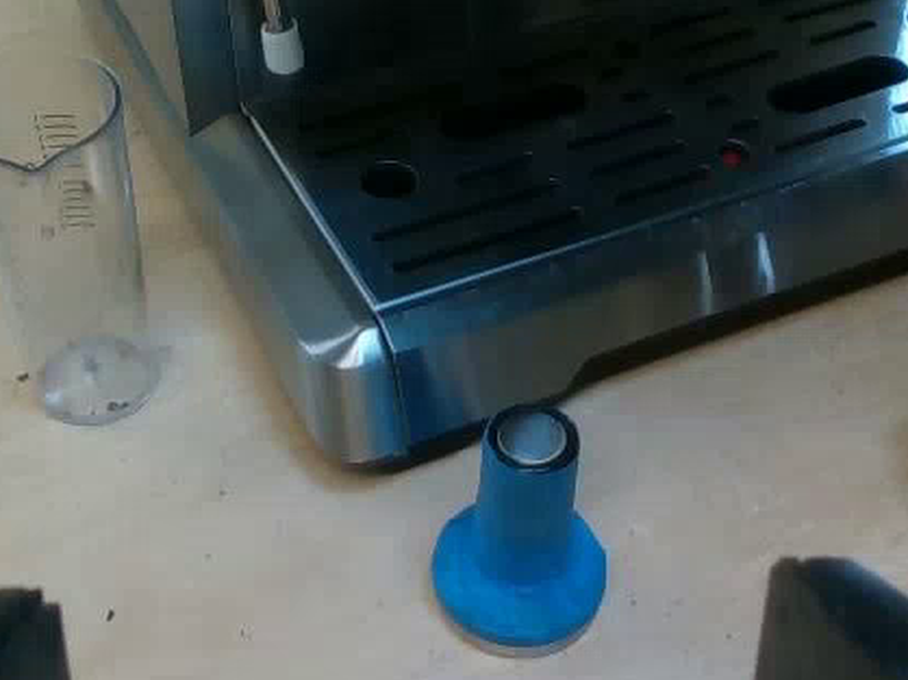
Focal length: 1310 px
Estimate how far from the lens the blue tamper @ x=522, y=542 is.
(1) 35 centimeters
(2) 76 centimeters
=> (1)
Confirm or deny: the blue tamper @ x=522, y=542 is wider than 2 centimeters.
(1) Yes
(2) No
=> (1)
